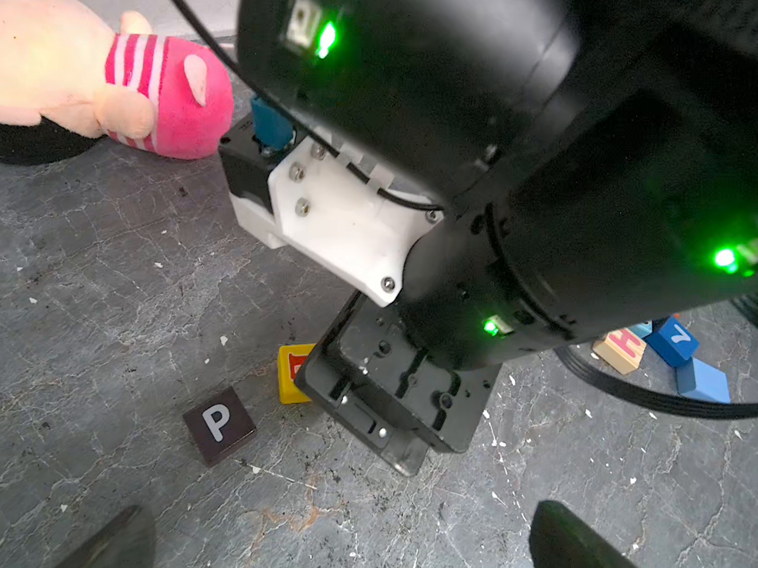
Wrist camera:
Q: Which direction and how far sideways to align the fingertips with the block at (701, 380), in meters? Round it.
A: right 0.28
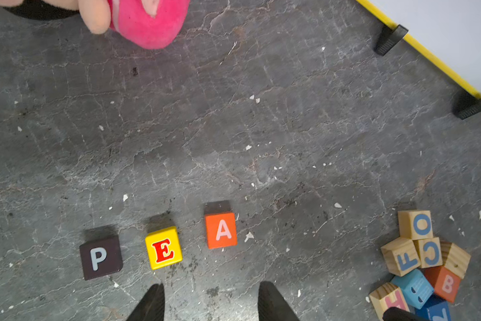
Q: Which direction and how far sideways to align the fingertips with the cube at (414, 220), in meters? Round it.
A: right 0.23
